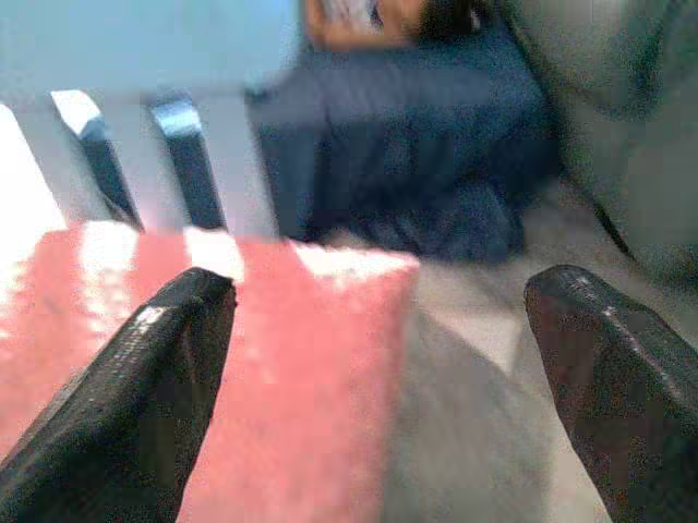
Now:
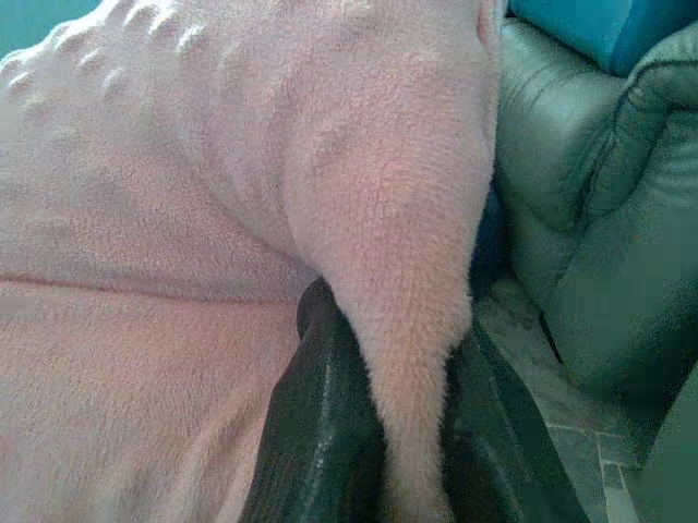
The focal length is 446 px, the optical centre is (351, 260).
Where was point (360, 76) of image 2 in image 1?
out of view
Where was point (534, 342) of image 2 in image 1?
[592, 239]
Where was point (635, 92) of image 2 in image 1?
out of view
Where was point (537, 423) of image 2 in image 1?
on the gripper
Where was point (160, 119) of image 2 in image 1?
out of view
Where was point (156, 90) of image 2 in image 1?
out of view
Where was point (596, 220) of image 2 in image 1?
[664, 93]
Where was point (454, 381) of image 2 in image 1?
on the gripper
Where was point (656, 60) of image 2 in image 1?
out of view
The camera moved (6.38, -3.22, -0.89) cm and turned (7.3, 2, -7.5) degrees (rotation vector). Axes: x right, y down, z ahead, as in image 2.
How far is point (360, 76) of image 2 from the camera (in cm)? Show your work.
Match in image 1: out of view, so can't triangulate
Depth ≈ 7.6 cm
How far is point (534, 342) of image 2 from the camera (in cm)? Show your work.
Match in image 1: (592, 239)
Lens distortion: small
Without the rotation = (592, 239) rotated by (-7.3, -2, 7.5) degrees = (571, 326)
Disparity in x = 571 - 534 = 37 px
Pixels from centre = 571 - 351 = 220 px
Depth = (focal length × move right - pixels from centre × move ahead) / disparity = (446 × 6.38 - 220 × (-0.89)) / 37 = (2845.48 - (-195.8)) / 37 = 3041.28 / 37 = 82.2 cm
